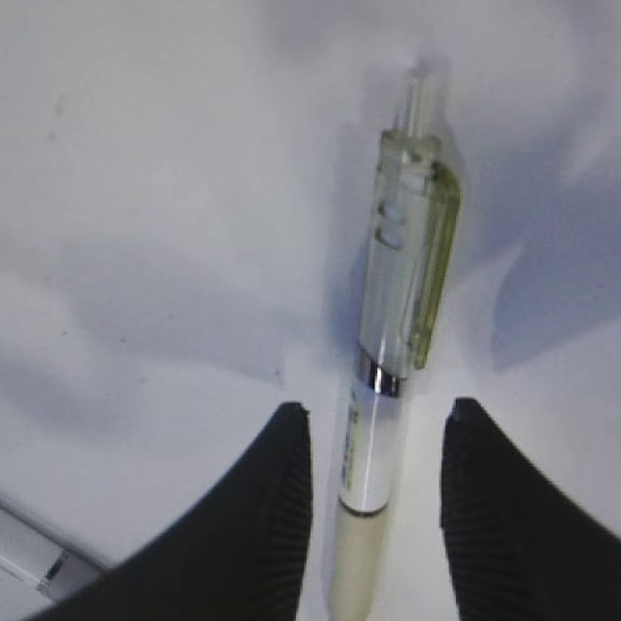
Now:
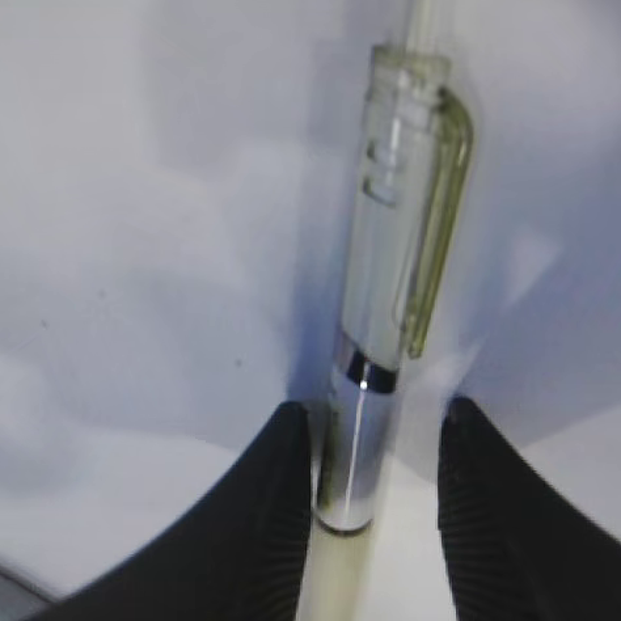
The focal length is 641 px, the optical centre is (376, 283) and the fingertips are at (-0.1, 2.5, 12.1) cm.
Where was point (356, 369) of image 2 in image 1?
[371, 377]
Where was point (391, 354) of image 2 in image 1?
[399, 365]
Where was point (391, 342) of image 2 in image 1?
[399, 355]
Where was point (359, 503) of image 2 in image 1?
[377, 484]
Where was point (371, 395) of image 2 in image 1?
[384, 397]
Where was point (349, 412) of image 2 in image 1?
[366, 411]
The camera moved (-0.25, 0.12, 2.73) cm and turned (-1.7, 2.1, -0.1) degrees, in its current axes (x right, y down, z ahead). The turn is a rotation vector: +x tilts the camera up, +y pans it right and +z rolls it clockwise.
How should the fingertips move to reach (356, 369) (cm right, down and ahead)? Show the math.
Same point in image 1: (371, 377)
Lens distortion: small, but the parallax is too slight for a reliable depth
Estimated depth ~ 10.4 cm
Right of the camera = (x - centre x) * depth / focal length = (356 - 376) * 10.4 / 641 = -0.3 cm
Down from the camera = (y - centre y) * depth / focal length = (369 - 283) * 10.4 / 641 = 1.4 cm
Offset = (right, down, depth) - fingertips = (-0.3, 1.4, 10.4) - (-0.1, 2.5, 12.1) = (-0.2, -1.1, -1.7) cm
Would closing now pinch that exact spot? maybe
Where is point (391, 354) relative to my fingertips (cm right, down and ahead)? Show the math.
Same point in image 1: (399, 365)
Lens distortion: small
Corrected for the turn = (399, 365) rotated by (1.7, -2.1, 0.1) degrees = (375, 346)
Shift in x = 375 - 391 = -16 px
Pixels from centre = 375 - 376 = -1 px
Depth = (focal length * move right - pixels from centre * move ahead) / shift = (641 * (-0.25) - (-1) * 2.73) / (-16) = (-160.25 - (-2.73)) / (-16) = -157.52 / (-16) = 9.8 cm
Right of the camera = (x - centre x) * depth / focal length = (391 - 376) * 9.8 / 641 = 0.2 cm
Down from the camera = (y - centre y) * depth / focal length = (354 - 283) * 9.8 / 641 = 1.1 cm
Offset = (right, down, depth) - fingertips = (0.2, 1.1, 9.8) - (-0.1, 2.5, 12.1) = (0.3, -1.4, -2.3) cm
Would closing now pinch that exact spot? no
